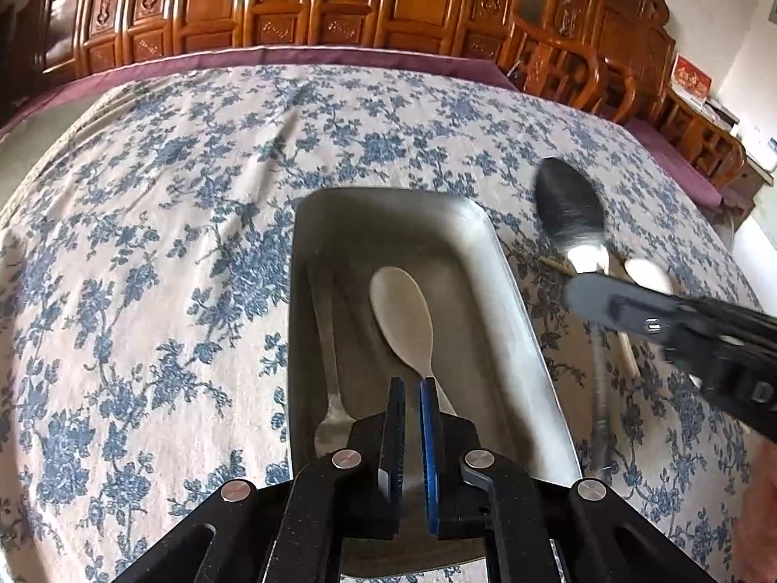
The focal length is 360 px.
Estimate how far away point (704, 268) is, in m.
0.380
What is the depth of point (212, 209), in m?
0.259
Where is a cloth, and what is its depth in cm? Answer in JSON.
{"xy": [117, 346], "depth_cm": 17.4}
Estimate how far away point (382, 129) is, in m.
0.382
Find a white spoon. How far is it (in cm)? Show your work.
Location: (400, 306)
Endpoints: (382, 333), (429, 312)
Size in pixels = sqrt((429 - 382)^2 + (333 - 312)^2) = 51 px
Real size ≈ 3.2 cm
Distance from the camera = focal length * real size / size in pixels = 360 * 3.2 / 51 = 22.6 cm
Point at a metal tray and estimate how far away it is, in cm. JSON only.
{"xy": [490, 370], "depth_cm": 22.2}
